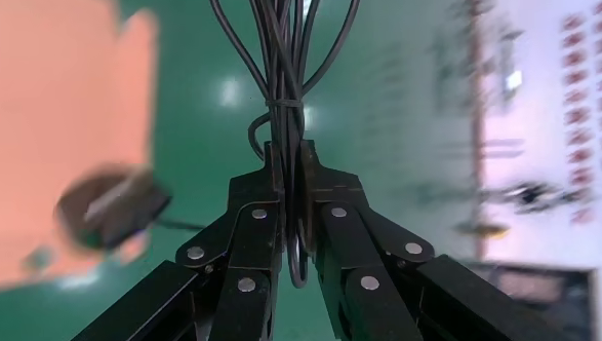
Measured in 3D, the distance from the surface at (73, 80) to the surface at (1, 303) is 248 mm.
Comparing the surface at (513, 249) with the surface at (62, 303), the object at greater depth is the surface at (513, 249).
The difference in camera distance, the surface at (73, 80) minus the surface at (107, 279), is -114 mm.
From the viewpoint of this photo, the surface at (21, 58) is 408 mm away.
